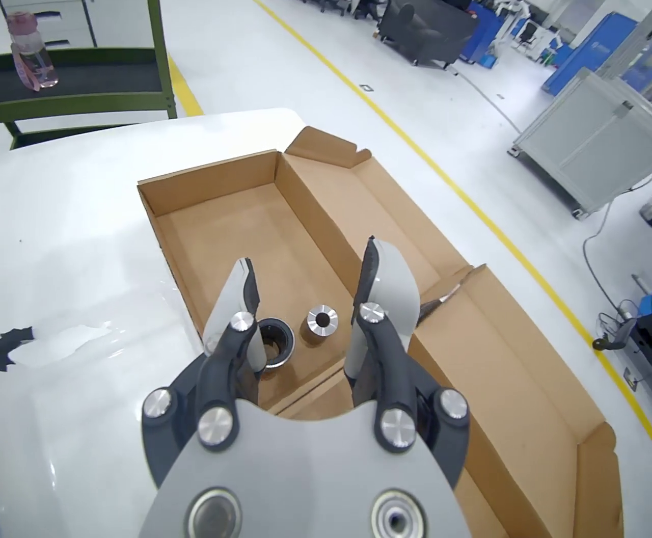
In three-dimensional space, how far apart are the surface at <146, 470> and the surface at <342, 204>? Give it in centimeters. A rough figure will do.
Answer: 40 cm.
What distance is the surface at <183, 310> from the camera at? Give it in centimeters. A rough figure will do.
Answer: 31 cm.
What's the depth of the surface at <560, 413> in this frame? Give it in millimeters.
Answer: 350 mm.
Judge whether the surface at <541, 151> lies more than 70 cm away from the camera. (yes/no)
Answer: Yes.
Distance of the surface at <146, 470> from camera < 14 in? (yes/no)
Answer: Yes.
